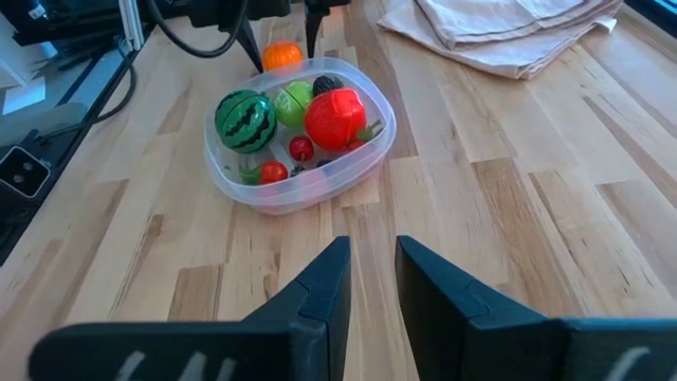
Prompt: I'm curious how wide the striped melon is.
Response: 54 mm.

